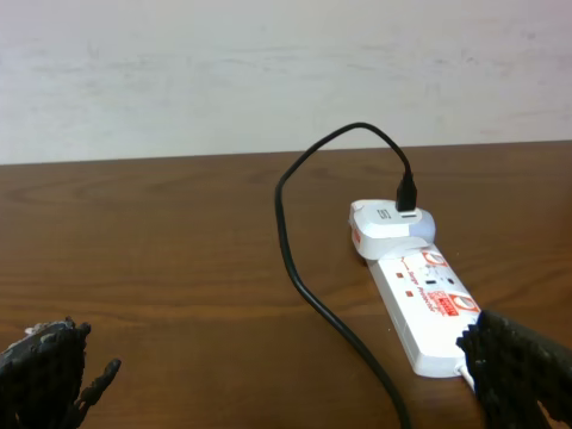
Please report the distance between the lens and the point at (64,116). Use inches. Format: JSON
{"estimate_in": 21.8}

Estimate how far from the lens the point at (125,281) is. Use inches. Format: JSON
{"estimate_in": 14.2}

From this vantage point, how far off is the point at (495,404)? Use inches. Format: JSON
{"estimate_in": 3.5}

